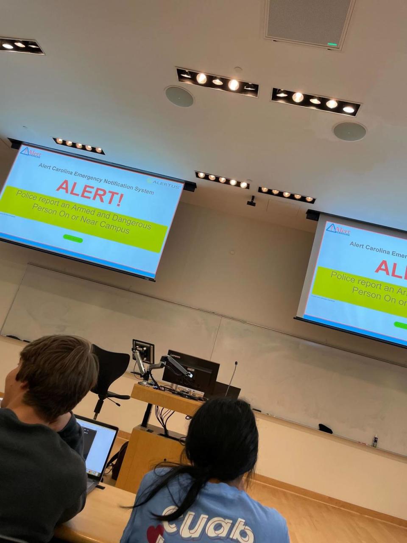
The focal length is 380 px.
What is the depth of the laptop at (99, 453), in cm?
158.4
